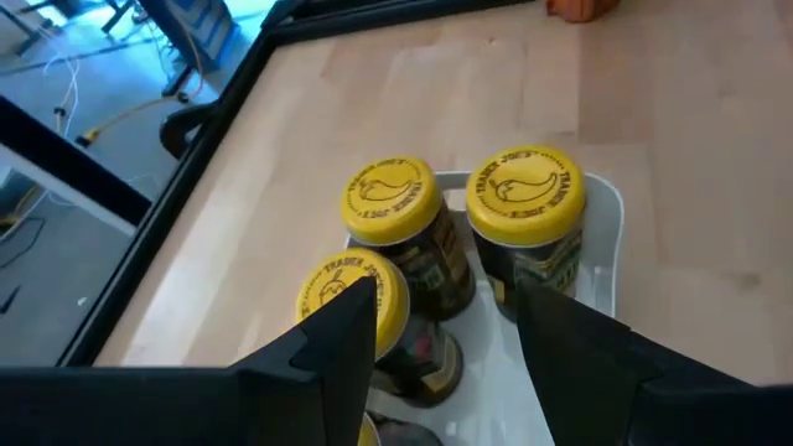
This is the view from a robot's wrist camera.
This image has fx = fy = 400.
finger alignment to the white tray near (488, 415) - 3.9 cm to the right / 12.0 cm down
fingertips to the yellow lid near (524, 193) along approach axis - 6.2 cm
the white tray near (488, 415) approach depth from the jaw tips - 7.7 cm
the yellow lid near (524, 193) side relative to gripper (left/right) - right
